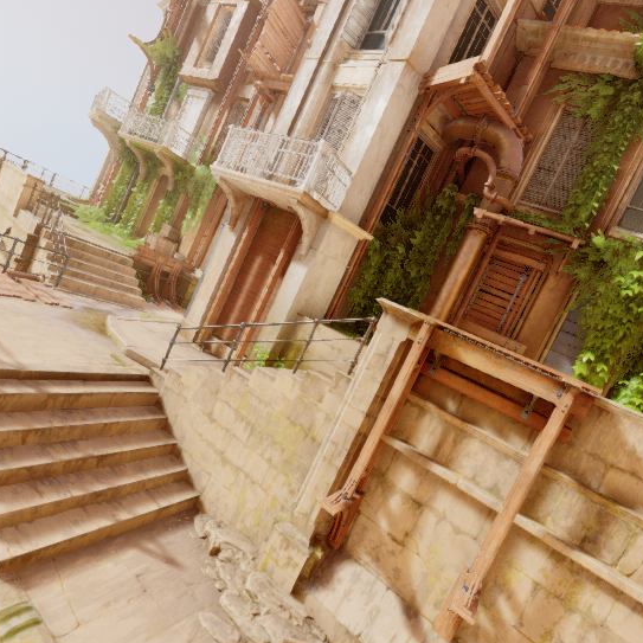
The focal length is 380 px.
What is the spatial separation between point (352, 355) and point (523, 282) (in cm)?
498

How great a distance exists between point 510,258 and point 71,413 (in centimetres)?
983

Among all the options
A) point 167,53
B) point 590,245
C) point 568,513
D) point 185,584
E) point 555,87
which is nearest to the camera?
point 568,513

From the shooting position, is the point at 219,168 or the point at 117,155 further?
the point at 117,155

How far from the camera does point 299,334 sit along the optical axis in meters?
9.03

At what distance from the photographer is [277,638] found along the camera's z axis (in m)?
4.62

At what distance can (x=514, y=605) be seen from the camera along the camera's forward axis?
433cm

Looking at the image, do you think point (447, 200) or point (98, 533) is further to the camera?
point (447, 200)

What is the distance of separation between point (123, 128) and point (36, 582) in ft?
62.5

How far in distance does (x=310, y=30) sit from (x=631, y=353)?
16447 millimetres

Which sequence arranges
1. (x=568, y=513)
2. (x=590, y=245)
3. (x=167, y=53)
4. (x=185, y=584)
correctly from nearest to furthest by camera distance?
(x=568, y=513), (x=185, y=584), (x=590, y=245), (x=167, y=53)

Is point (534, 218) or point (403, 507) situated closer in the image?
point (403, 507)

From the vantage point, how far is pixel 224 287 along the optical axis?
1026 centimetres

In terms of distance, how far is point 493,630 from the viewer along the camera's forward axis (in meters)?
4.39

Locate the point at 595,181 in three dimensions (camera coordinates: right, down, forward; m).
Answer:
(6.52, -3.32, 8.88)

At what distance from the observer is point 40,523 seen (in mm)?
4787

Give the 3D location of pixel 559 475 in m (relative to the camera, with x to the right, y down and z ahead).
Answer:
(2.79, 1.81, 4.29)

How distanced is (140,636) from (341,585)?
2.48 meters

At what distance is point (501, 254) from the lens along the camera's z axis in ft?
31.4

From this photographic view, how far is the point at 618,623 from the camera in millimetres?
3868

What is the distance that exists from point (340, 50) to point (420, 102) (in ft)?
9.08

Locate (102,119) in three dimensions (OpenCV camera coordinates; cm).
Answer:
(-1077, -996, 1941)

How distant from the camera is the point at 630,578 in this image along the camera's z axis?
3884 millimetres
